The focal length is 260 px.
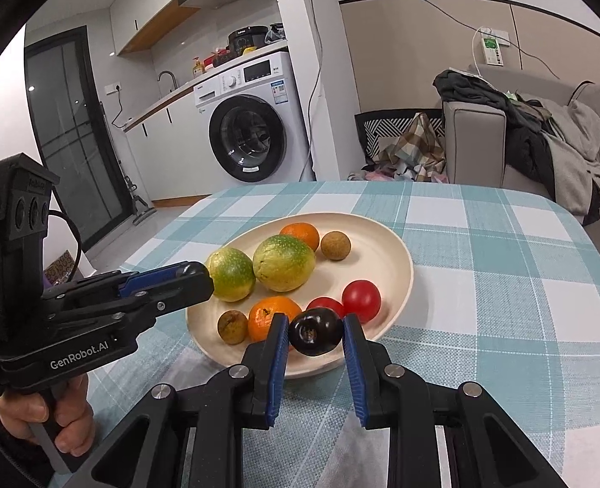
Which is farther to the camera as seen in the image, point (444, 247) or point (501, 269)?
point (444, 247)

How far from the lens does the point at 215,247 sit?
0.341 metres

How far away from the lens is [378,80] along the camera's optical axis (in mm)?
1261

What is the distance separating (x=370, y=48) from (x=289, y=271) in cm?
155.1

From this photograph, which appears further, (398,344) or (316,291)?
(316,291)

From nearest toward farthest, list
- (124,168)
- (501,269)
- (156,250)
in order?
(501,269) → (156,250) → (124,168)

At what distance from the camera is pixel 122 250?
164.4 centimetres

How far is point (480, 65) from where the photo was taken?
2.825 feet

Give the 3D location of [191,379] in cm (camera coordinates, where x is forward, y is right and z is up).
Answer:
(17.3, -8.8, -10.5)

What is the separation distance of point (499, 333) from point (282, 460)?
0.171 m

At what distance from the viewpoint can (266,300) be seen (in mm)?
177

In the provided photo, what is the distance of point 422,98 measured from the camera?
1.200 metres

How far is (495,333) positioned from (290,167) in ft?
3.912

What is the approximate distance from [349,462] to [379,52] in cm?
166.4

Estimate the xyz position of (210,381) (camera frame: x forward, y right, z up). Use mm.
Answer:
(70, -29, -43)

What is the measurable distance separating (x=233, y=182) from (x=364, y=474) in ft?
5.276

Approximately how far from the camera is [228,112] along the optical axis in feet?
3.849

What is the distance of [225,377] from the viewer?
0.073 m

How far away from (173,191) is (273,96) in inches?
51.19

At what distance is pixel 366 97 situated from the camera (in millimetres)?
1363

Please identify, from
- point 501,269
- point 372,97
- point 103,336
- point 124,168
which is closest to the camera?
point 103,336

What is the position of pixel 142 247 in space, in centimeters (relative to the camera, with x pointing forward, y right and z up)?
(41.2, -28.8, -0.2)

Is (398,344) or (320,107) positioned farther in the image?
(320,107)
